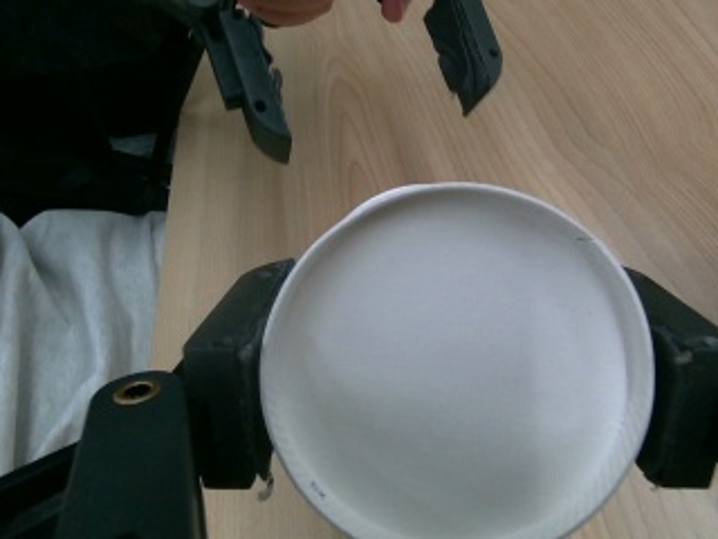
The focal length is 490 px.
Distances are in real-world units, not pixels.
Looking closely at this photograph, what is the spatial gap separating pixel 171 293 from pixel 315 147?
124mm

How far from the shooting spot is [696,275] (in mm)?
192

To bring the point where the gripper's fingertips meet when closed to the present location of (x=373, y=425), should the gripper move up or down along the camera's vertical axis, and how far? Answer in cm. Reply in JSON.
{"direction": "down", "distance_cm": 1.7}

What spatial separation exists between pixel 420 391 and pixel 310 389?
1.6cm

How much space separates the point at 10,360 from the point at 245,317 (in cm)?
24.4

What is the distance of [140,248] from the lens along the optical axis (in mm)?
350

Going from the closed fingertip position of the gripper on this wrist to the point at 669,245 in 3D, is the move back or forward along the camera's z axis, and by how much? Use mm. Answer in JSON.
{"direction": "forward", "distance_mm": 91}

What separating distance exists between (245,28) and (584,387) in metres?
0.126

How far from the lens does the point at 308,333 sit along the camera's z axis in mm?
75

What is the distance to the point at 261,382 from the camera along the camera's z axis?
0.072m

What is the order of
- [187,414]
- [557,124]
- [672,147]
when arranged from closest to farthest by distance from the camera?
[187,414] → [672,147] → [557,124]

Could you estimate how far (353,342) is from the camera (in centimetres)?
7.4

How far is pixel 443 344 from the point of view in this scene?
0.073 meters

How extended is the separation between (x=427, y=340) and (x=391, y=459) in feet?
0.061

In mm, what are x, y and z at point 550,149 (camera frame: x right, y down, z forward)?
(103, -64, 252)

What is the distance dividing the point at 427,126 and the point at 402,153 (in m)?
0.025

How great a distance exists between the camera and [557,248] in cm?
7.1

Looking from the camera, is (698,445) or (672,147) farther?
(672,147)

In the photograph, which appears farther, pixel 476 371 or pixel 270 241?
pixel 270 241

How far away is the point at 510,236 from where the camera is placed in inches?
2.81

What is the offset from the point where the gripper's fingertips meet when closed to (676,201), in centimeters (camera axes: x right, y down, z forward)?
(12.8, -3.8, 10.1)

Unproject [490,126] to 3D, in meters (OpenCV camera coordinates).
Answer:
(0.076, -0.082, 0.275)

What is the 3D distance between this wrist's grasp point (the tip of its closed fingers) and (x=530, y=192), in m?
0.155

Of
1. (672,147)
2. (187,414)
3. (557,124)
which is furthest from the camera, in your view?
(557,124)

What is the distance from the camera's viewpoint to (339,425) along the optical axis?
7.4 cm

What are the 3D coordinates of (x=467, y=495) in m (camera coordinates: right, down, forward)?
(0.016, 0.033, 0.070)

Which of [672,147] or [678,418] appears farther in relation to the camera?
[672,147]
